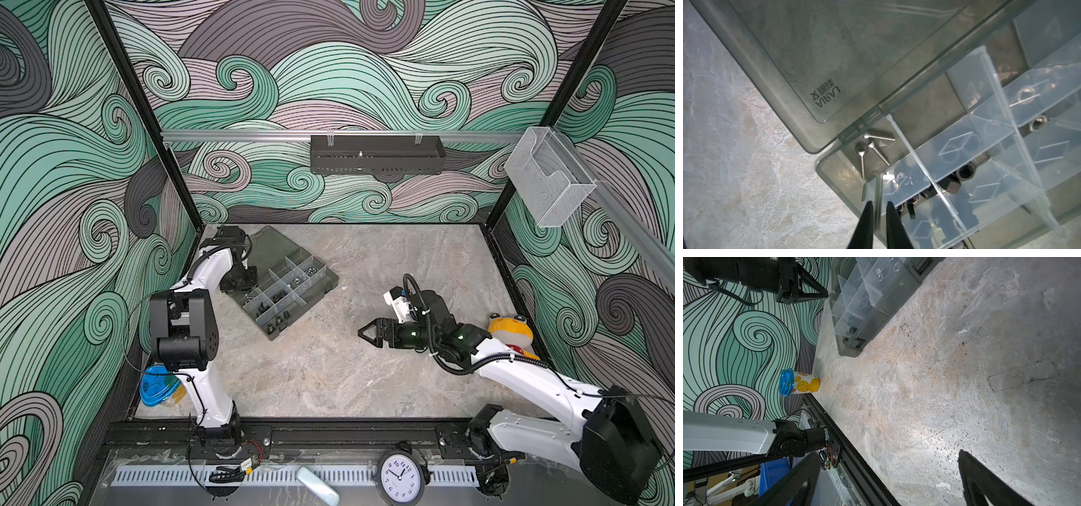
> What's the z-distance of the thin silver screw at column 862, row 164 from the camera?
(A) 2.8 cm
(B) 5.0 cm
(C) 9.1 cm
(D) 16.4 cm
(D) 16.4 cm
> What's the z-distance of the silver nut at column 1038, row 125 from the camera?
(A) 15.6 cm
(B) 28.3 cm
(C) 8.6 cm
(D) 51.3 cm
(A) 15.6 cm
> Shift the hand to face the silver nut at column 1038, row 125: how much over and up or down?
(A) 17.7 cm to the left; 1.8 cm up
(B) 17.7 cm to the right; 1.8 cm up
(B) 17.7 cm to the right; 1.8 cm up
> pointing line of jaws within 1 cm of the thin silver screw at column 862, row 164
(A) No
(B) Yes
(A) No
